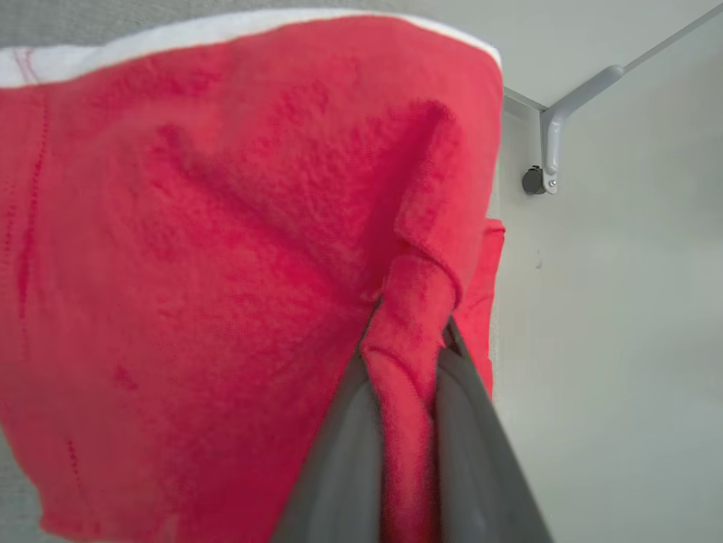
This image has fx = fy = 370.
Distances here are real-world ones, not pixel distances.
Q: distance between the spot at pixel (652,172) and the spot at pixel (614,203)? Approximately 28.2 centimeters.
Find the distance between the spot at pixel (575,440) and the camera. It's 85.3 centimeters away.
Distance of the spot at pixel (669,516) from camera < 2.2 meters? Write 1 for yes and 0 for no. 1
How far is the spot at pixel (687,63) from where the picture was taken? Around 143.5 centimeters.
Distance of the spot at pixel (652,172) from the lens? I'd say 117.6 centimeters.
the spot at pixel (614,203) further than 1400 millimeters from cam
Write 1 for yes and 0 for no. 0
